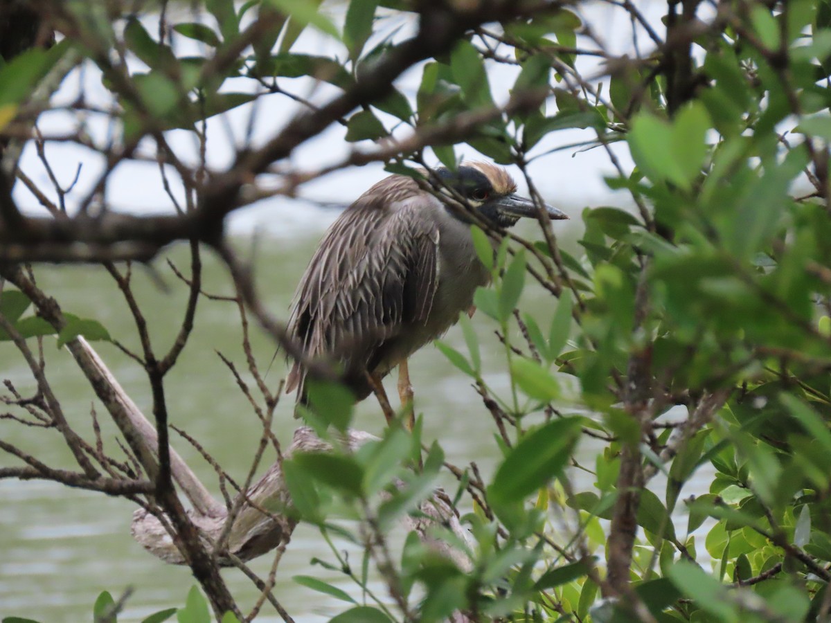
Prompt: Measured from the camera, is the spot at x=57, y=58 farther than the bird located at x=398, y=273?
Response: No

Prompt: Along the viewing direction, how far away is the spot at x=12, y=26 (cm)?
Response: 103.9 cm

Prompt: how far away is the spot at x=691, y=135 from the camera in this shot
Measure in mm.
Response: 842 mm

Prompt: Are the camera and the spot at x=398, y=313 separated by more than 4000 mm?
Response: No

